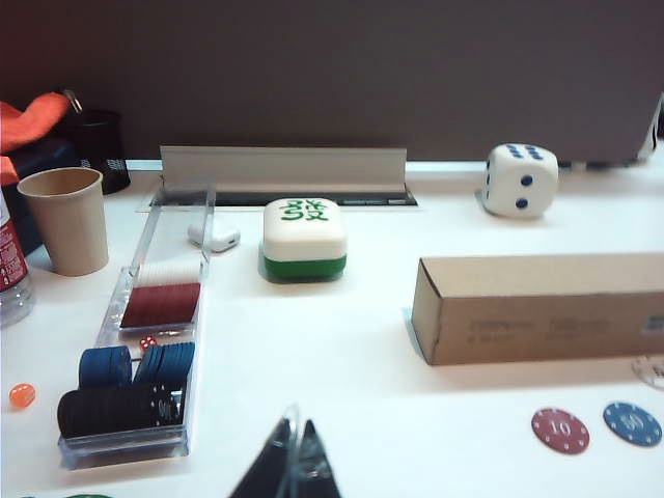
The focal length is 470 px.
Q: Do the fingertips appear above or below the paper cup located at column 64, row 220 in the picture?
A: below
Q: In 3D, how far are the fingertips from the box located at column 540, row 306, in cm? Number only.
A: 32.7
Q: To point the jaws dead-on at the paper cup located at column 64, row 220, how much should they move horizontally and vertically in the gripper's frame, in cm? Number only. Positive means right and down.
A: -25.5, 11.3
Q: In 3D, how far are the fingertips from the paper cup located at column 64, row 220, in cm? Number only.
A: 43.9
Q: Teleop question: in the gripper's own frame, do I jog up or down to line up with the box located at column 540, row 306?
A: down
